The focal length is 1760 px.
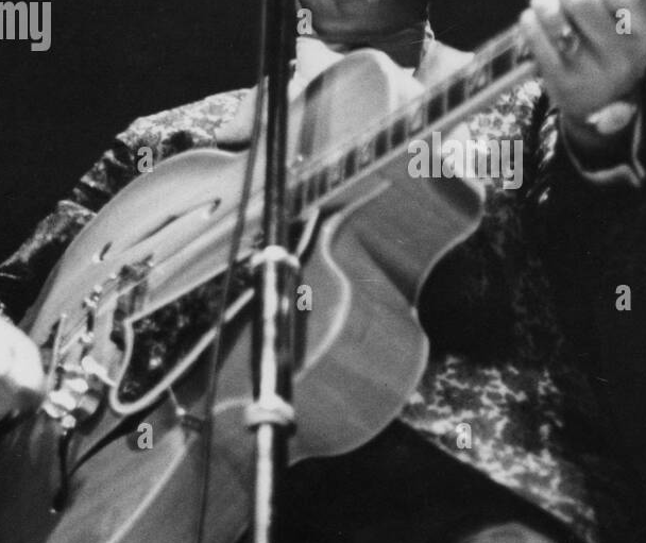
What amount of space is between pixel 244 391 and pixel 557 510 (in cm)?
45

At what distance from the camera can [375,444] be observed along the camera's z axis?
95.2 inches

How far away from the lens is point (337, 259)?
2359mm

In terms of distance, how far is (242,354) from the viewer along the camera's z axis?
7.77 ft

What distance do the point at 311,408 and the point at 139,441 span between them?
24 centimetres

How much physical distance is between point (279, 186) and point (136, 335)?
1.17ft

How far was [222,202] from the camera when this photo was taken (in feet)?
8.04

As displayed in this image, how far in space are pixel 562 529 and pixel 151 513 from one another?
55 cm

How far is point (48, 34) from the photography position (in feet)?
8.58

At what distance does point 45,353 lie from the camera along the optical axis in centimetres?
253

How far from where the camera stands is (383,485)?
95.6 inches

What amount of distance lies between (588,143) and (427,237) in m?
0.25

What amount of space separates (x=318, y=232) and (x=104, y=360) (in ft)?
1.19

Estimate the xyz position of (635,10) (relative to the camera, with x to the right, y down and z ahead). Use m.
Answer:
(0.42, -0.35, 2.33)

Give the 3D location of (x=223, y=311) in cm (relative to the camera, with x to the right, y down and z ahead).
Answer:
(-13, 5, 234)

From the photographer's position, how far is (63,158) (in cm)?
260

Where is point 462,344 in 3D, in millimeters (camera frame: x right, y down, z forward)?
(190, 100, 2404)

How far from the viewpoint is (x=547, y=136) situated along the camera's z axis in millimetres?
2392
